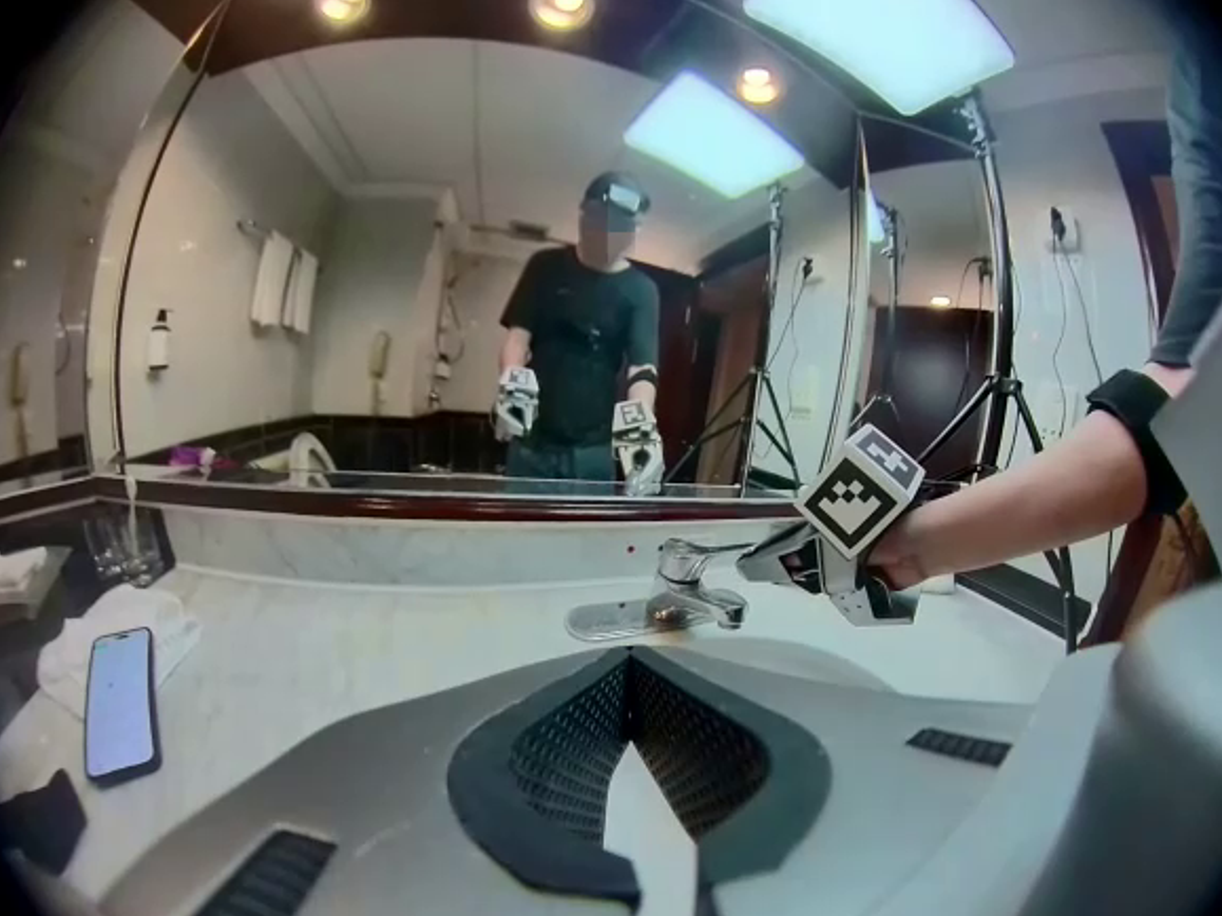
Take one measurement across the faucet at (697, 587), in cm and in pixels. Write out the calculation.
Actual span ≈ 7.9 cm
Opposite edges: (696, 615), (700, 548)
Span in the image = √((700 - 696)² + (615 - 548)²) = 67 px
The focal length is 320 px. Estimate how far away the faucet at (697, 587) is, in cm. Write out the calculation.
Depth = focal length · actual span / span in the image = 320 · 7.9 / 67 = 37.7 cm
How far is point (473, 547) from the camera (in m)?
0.39
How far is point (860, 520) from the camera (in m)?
0.20
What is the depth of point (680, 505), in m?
0.49
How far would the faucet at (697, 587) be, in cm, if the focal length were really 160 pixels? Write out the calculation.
Depth = focal length · actual span / span in the image = 160 · 7.9 / 67 = 18.9 cm
